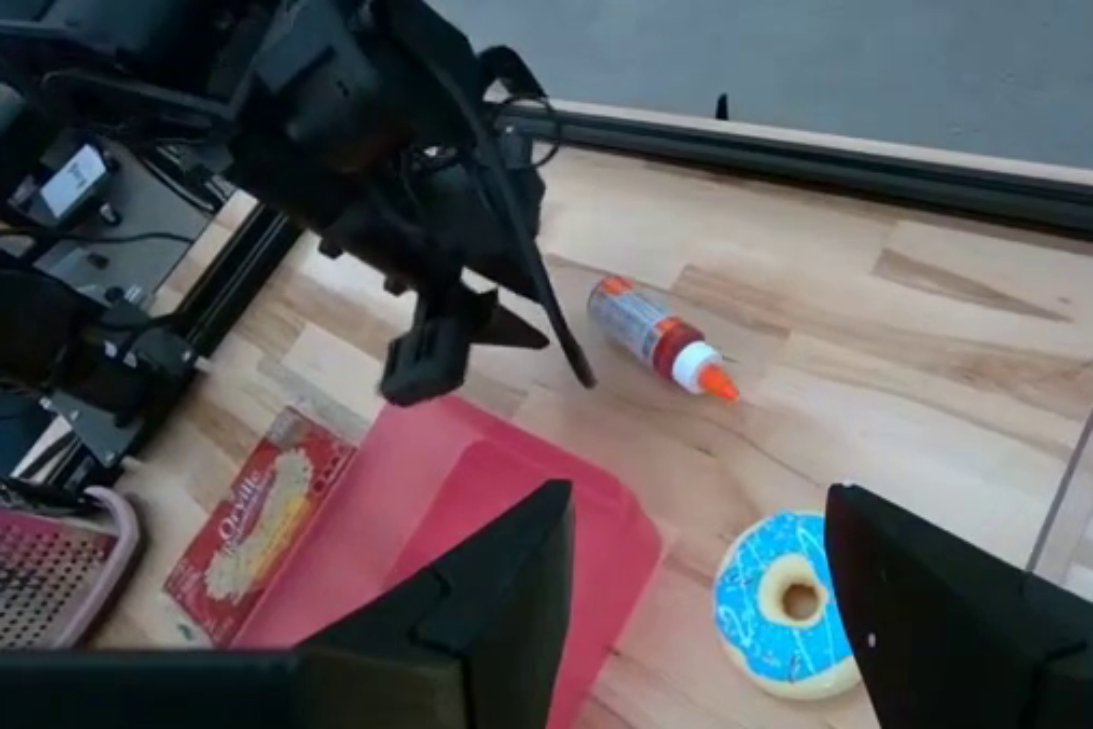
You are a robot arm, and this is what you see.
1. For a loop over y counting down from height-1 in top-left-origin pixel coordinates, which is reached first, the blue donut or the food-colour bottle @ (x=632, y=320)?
The blue donut.
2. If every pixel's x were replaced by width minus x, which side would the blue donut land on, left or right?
Left.
